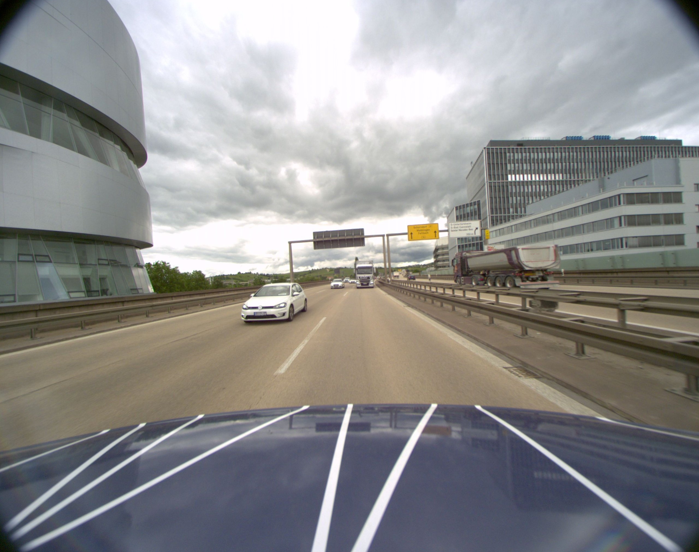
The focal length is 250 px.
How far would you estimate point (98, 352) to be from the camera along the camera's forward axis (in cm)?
652

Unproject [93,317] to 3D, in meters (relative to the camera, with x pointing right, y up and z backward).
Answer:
(-9.03, -1.46, -8.81)

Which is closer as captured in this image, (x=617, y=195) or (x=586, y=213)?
(x=617, y=195)

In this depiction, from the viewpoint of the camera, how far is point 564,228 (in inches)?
2048

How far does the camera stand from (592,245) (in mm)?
53715

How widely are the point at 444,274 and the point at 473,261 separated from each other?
126 ft

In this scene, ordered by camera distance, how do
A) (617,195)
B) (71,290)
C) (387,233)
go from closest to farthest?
(71,290), (387,233), (617,195)

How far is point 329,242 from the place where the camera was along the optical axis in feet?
128

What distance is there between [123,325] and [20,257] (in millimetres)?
23370

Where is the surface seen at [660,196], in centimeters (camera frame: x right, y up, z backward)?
(5350, 1363, -4257)

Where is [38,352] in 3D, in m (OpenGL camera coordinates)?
(-8.32, -2.06, -6.69)

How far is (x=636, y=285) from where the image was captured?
52.8 feet

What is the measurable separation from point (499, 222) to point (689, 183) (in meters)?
32.3

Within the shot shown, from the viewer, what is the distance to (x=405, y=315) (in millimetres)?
10262

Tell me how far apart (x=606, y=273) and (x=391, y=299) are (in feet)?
56.1

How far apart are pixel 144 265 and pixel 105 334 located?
33968mm

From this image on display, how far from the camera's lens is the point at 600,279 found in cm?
1808

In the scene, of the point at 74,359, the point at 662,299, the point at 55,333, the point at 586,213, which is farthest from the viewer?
the point at 586,213

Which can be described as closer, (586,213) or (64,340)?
(64,340)

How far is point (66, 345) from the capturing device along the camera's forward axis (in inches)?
293

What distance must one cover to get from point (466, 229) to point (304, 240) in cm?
2424

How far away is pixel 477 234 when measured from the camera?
119 feet

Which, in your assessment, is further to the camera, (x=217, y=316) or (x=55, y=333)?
(x=217, y=316)
